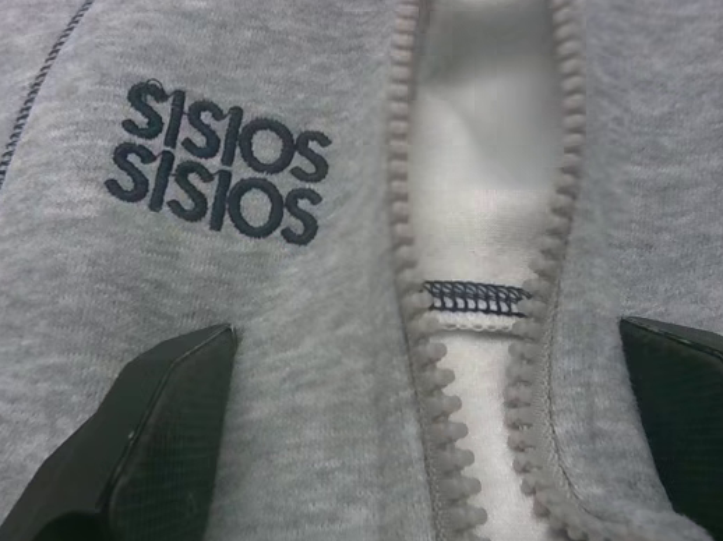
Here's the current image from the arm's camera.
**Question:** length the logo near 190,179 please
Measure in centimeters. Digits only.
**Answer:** 3.7

